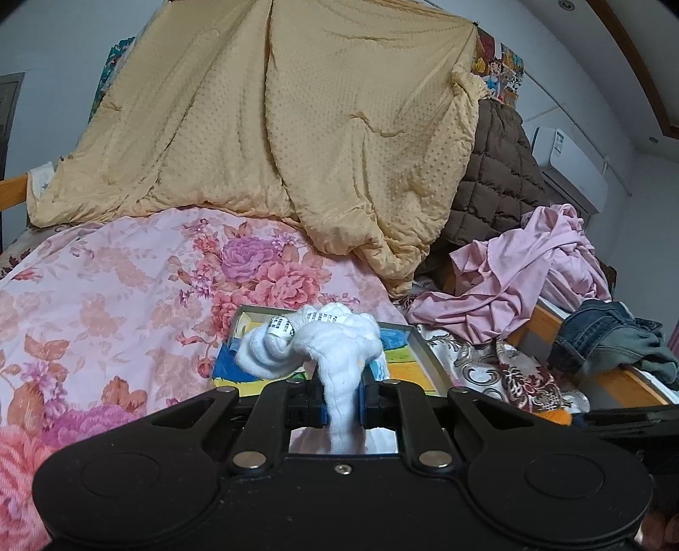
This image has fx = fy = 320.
What depth would a depth sensor at the camera report for the yellow quilt located at 297,148? Roughly is fine. It may not be in the frame, in which case answer "null". 84 centimeters
I want the one farther from the camera, the point at 405,110 or the flowered pink bedspread located at 127,288. It may not be in the frame, in which case answer "null". The point at 405,110
